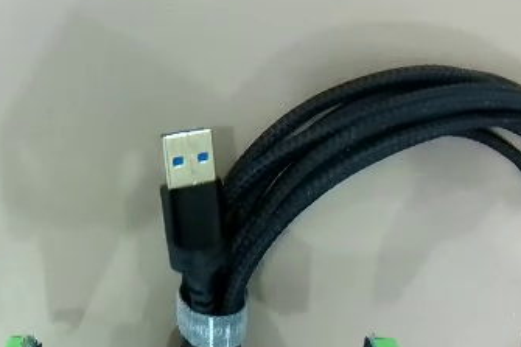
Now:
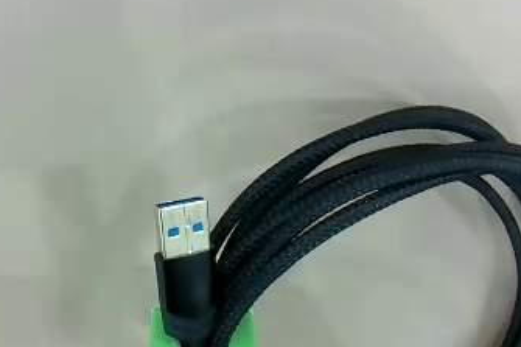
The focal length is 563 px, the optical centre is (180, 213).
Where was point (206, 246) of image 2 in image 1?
moved
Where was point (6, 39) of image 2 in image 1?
out of view
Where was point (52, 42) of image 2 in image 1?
out of view
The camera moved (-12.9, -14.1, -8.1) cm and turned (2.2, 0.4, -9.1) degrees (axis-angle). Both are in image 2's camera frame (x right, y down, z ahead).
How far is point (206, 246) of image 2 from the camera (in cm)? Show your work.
Match in image 1: it moved, so can't triangulate
Depth by eye ≈ 13.0 cm
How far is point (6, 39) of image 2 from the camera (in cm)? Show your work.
Match in image 1: out of view, so can't triangulate
Depth by eye ≈ 16.3 cm
